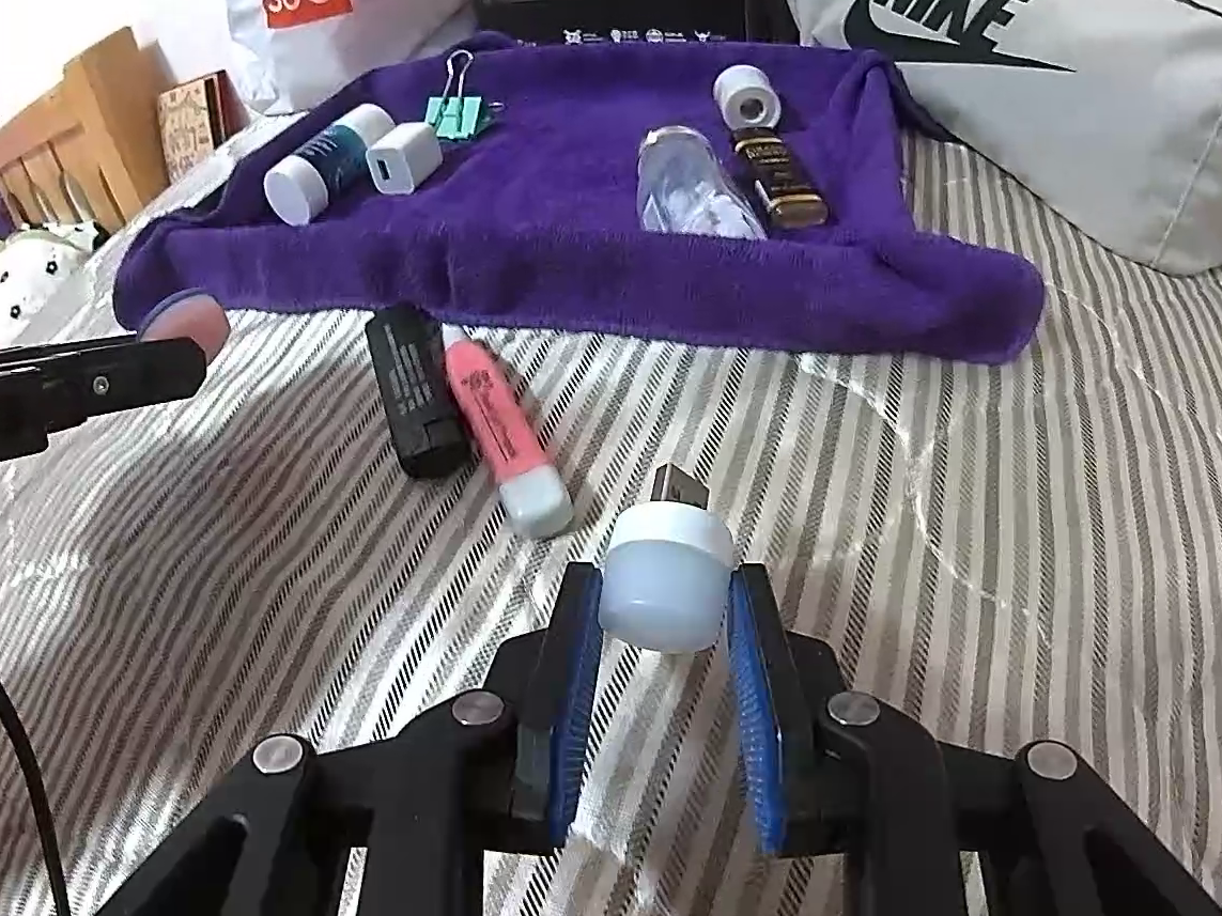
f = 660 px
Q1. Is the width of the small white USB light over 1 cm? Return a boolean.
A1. True

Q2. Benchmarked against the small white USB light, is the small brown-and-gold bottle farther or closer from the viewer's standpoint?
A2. Farther

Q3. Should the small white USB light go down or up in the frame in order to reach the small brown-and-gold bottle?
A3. Up

